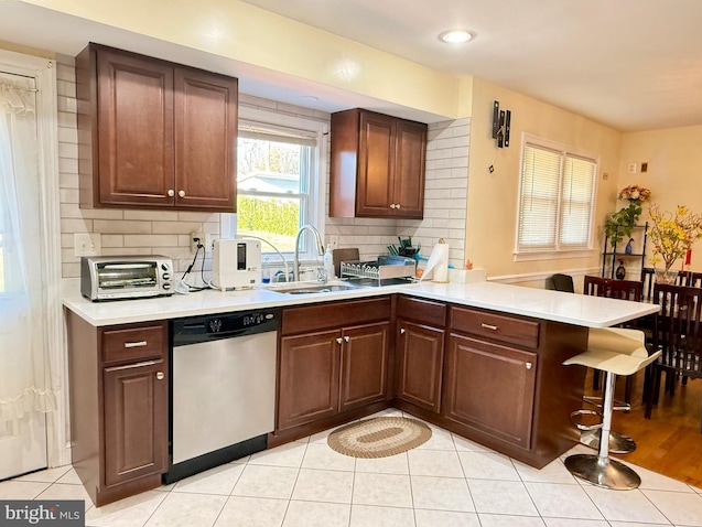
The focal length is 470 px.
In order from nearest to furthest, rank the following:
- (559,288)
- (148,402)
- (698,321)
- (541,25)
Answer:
(148,402), (541,25), (698,321), (559,288)

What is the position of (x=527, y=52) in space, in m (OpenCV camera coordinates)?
(1.14, -1.36, 3.05)

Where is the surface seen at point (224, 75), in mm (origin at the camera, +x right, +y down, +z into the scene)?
(-714, -1059, 2667)

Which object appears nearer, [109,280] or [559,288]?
[109,280]

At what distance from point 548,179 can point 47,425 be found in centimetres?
429

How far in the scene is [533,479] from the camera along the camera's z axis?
2.52m

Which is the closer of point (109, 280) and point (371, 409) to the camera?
point (109, 280)

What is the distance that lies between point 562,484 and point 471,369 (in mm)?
749

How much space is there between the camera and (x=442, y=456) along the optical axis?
2730 mm

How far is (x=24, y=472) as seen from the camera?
2.44 metres

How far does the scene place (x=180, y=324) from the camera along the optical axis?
2.26m

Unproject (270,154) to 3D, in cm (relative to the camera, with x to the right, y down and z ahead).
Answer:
(-57, -77, 337)

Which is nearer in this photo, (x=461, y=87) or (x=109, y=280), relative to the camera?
(x=109, y=280)

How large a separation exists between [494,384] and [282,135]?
218cm

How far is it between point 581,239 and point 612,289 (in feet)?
5.42

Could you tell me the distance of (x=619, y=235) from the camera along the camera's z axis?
17.4 ft

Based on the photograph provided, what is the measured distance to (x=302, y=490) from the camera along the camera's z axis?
2.36 meters

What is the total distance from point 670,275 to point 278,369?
3.32 m

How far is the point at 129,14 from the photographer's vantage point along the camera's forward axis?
208cm

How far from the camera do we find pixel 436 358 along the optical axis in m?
3.06

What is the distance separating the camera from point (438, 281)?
3.59 m

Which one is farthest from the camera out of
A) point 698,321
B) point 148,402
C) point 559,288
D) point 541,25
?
point 559,288

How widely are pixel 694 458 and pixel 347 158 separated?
9.52 ft
